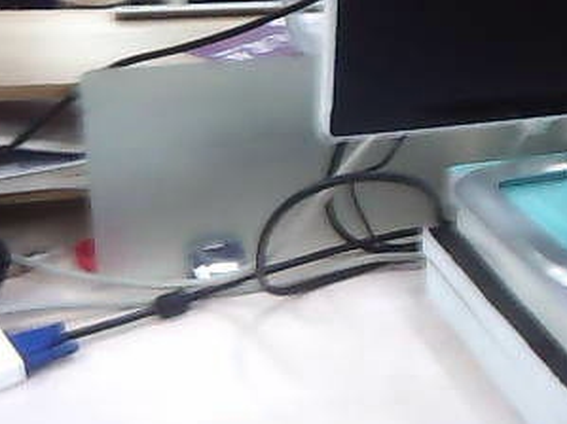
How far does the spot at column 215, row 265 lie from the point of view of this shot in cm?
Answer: 62.6 cm
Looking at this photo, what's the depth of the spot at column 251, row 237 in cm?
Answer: 64.0 cm
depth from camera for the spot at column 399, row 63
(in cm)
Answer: 41.2 cm
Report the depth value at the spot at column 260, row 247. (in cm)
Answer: 61.6 cm
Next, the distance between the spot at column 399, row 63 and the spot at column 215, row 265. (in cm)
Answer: 26.3 cm
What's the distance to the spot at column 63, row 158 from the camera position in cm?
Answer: 63.1 cm
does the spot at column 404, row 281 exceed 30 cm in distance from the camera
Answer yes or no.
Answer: Yes
